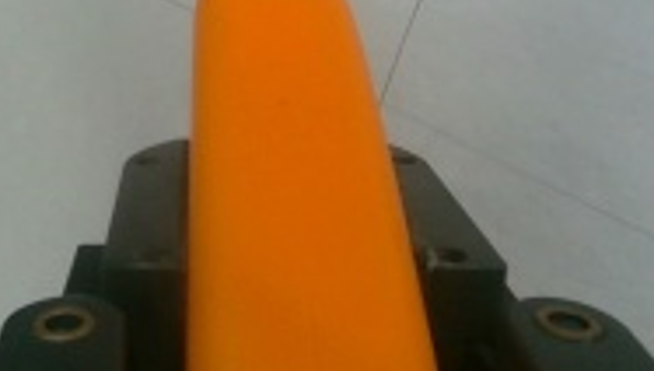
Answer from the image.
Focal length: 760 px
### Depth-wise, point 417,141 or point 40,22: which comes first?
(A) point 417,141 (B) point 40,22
A

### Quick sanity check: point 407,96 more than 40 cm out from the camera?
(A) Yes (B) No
B

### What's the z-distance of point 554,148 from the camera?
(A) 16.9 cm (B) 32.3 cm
A

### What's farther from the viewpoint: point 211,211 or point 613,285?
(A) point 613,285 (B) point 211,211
A

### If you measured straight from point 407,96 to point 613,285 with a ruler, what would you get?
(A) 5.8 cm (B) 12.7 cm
A

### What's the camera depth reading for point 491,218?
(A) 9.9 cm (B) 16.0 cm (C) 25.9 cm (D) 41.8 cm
B

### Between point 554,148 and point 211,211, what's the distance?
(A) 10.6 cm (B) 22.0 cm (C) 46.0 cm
A

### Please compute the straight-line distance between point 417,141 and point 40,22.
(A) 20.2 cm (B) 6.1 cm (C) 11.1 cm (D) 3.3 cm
C

